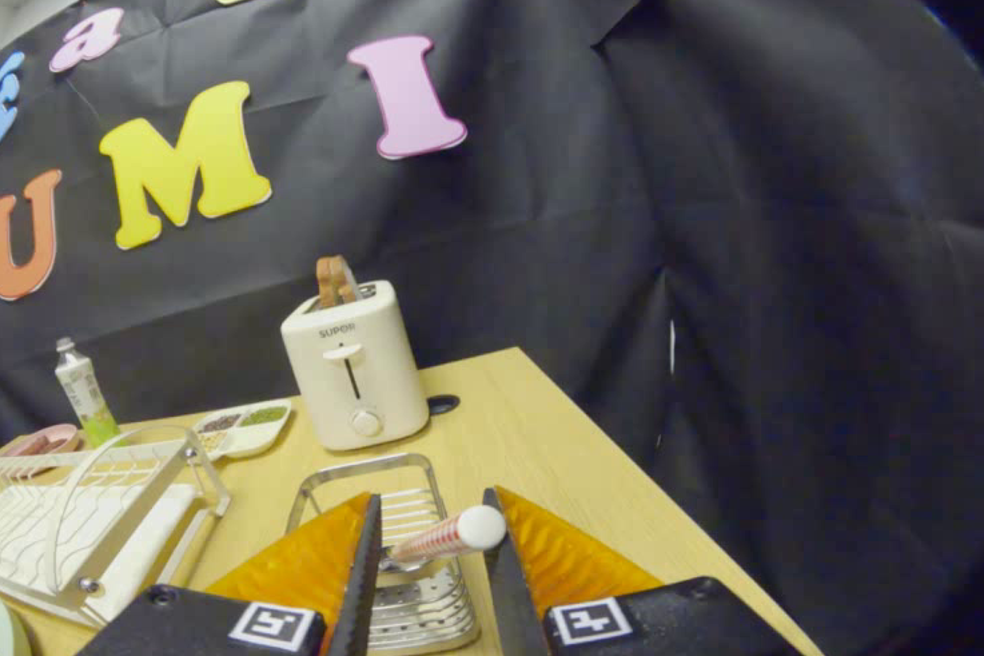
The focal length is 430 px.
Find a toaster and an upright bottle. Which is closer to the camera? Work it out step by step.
Toaster: at (355, 366), depth ≈ 41.1 cm
Upright bottle: at (84, 393), depth ≈ 46.0 cm
Depths: 41.1 < 46.0
Answer: toaster
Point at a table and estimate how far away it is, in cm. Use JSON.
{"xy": [528, 425], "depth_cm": 40.6}
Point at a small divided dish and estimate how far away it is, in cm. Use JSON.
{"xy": [244, 426], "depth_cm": 54.3}
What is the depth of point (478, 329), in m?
0.78
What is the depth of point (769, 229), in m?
0.45
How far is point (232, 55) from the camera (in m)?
0.63
